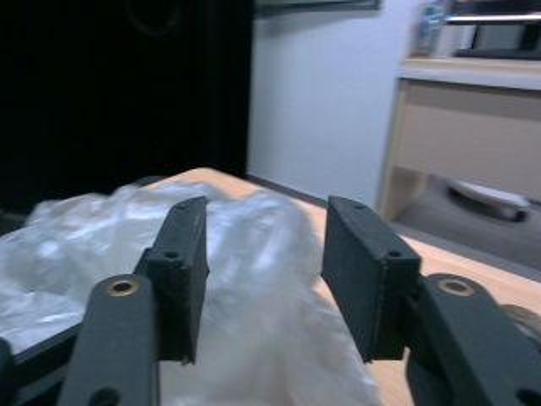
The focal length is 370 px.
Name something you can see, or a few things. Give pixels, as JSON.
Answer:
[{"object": "bag", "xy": [49, 273]}]

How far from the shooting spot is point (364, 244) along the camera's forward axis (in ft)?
0.262

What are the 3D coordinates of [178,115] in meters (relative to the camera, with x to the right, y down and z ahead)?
(-0.409, -0.386, 1.595)

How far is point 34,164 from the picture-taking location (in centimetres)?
123.3

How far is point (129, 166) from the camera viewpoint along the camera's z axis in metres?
1.563

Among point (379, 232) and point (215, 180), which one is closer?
point (379, 232)

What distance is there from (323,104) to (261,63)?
35.4 cm

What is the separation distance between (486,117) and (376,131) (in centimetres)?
36.4

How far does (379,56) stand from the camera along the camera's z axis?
1.373 metres

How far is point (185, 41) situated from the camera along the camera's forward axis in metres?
1.458

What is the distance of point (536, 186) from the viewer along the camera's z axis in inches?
49.01

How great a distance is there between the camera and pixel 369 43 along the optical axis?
4.508 feet

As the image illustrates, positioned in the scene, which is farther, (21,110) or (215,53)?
(215,53)

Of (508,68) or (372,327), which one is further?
(508,68)

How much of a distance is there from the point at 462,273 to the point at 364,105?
3.729 ft

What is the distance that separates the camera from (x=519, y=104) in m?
1.188

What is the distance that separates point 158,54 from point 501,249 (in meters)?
1.584

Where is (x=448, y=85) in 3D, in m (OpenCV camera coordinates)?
(0.595, -0.396, 1.289)
